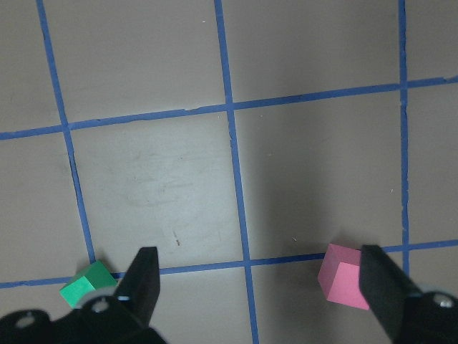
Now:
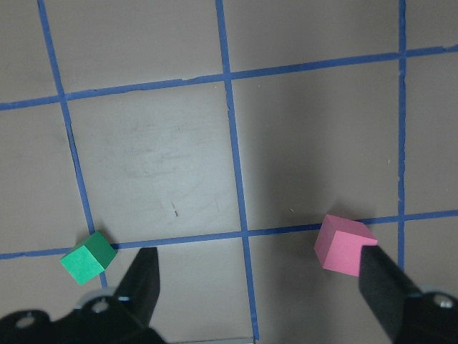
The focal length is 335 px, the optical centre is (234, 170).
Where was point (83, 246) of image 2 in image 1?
[83, 276]
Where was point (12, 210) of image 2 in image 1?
[13, 238]
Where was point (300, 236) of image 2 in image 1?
[303, 266]
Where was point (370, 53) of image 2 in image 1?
[371, 84]
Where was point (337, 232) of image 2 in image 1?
[341, 262]
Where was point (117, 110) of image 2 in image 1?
[120, 139]
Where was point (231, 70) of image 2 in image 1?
[233, 101]
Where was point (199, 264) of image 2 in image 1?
[200, 293]
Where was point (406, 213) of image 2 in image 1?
[410, 242]
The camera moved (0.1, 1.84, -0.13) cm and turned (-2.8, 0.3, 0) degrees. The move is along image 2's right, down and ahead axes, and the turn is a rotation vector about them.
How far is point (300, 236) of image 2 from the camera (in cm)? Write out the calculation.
Same point in image 1: (303, 266)
Lens distortion: small
Corrected for the turn = (303, 266) rotated by (2.8, -0.3, 0) degrees = (300, 248)
Disparity in y = 248 − 236 = 12 px
Pixels from centre = 248 − 170 = 78 px
Depth = (focal length × move down − pixels from centre × move ahead) / disparity = (335 × 1.84 − 78 × (-0.13)) / 12 = (616.4 − (-10.14)) / 12 = 626.54 / 12 = 52.2 cm
